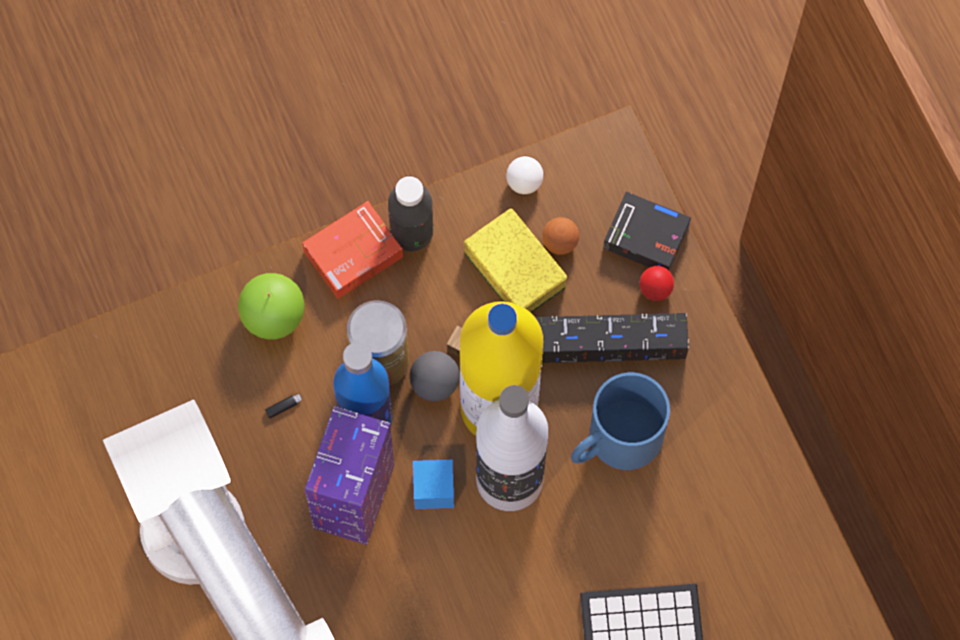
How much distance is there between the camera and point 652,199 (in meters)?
3.050

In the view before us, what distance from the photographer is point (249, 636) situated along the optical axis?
254.1 centimetres

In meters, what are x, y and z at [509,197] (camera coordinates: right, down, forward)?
(0.035, -0.143, 3.050)

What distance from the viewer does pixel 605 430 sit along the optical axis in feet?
9.689

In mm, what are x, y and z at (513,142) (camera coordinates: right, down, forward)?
(49, -262, 3842)

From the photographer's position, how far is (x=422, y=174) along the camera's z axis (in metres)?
3.825

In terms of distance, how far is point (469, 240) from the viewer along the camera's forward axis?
9.822 feet

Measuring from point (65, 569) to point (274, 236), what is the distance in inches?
38.94

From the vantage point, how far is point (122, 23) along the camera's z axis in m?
3.902

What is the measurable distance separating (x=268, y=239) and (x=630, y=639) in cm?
114.3

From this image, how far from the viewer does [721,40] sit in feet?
12.787

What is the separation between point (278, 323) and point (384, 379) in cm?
18.1

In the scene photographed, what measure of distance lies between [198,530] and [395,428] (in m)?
0.491

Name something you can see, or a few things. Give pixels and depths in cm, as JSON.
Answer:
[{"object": "ball", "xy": [656, 283], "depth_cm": 297.4}, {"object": "bottle", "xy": [411, 214], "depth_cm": 293.2}]

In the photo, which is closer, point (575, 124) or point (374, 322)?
point (374, 322)

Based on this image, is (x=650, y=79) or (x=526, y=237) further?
(x=650, y=79)

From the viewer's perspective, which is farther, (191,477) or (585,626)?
(585,626)

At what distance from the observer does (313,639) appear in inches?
101.00
